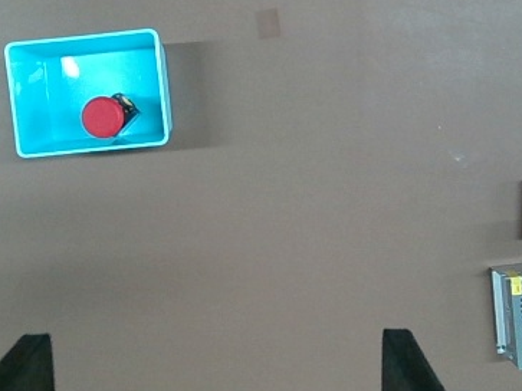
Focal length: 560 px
* **the red button width, estimated:** 4 centimeters
* **the red button depth estimate:** 51 centimeters
